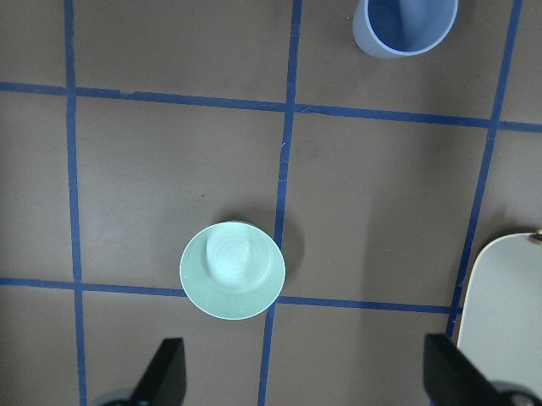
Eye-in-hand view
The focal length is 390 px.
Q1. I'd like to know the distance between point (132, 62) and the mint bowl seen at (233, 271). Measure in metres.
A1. 0.269 metres

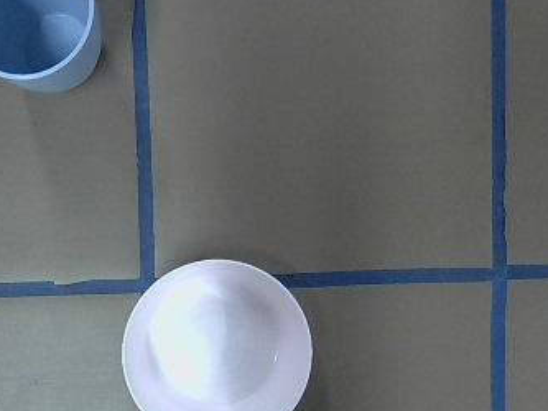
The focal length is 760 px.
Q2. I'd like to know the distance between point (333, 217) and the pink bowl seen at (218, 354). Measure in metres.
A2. 0.121 metres

